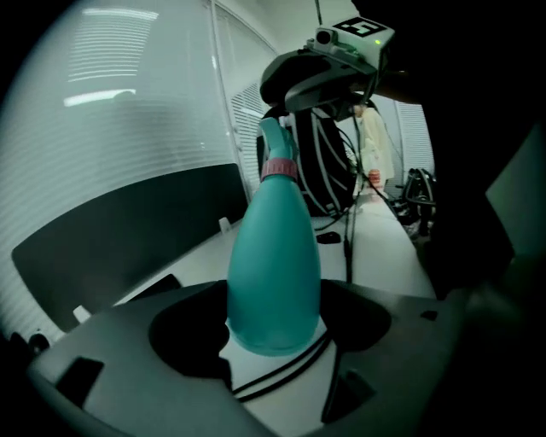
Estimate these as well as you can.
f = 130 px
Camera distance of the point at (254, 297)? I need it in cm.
6.1 centimetres
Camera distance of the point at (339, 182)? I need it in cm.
36.7 centimetres
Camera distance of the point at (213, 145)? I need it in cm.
46.5 centimetres
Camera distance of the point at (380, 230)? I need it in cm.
29.3 centimetres
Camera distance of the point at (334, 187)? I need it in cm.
37.3 centimetres
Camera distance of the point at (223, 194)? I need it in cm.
46.9 centimetres
